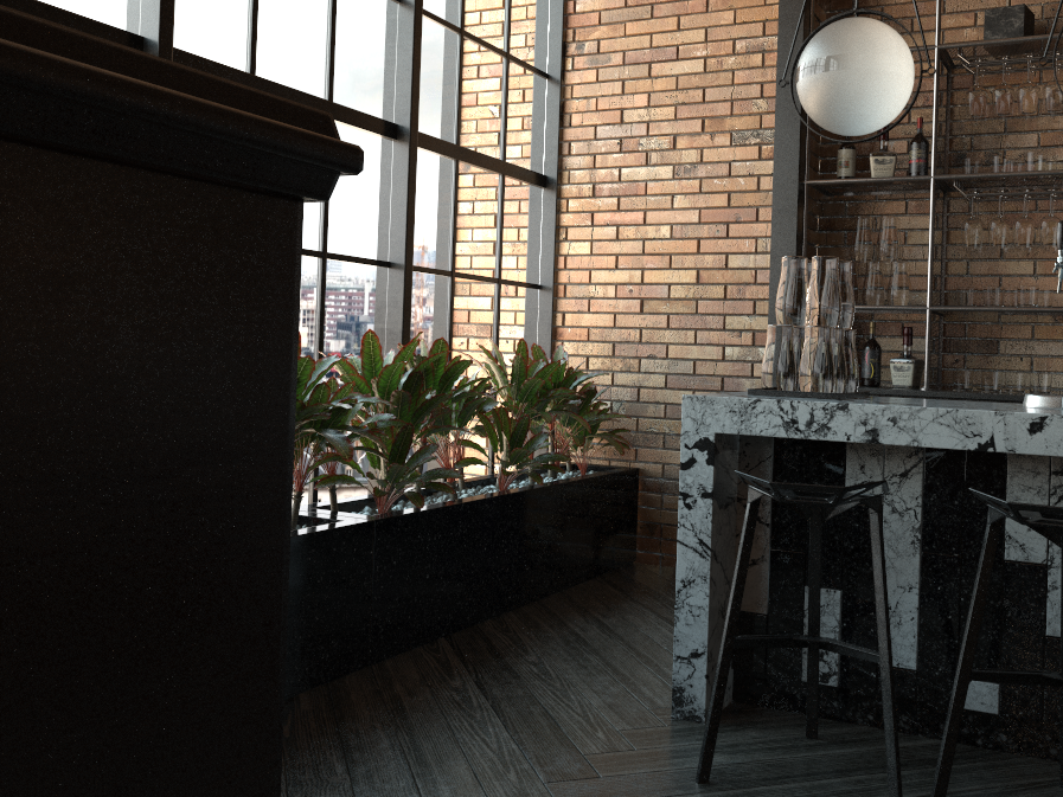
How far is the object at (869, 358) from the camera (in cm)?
480.3
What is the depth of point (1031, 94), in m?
4.579
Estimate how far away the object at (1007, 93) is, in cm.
466.9
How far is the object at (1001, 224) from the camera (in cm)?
466.2
